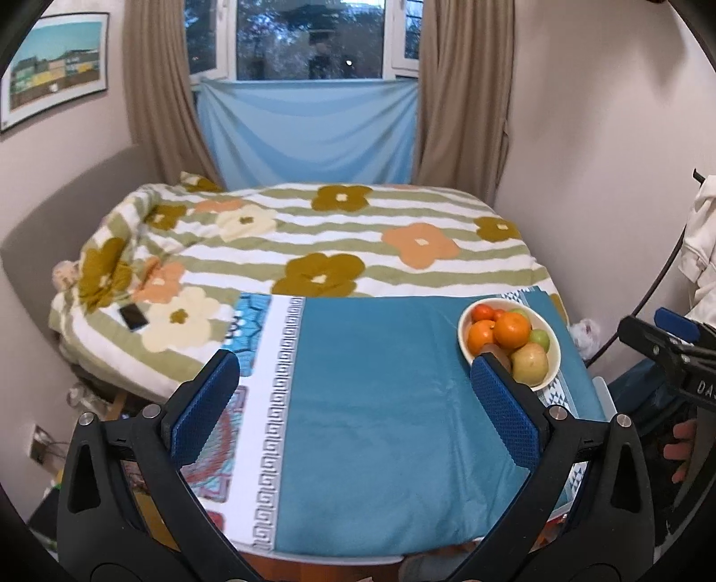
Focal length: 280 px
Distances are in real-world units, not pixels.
<question>Can you estimate how far point (470,292) is from point (243,177)?</question>
<answer>Around 143.9 cm.</answer>
<question>what is distance of point (243,177) to the camera</question>
<answer>Around 153.5 cm.</answer>
<question>Point (474,420) or point (338,227), which one's closer?</question>
<answer>Point (474,420).</answer>
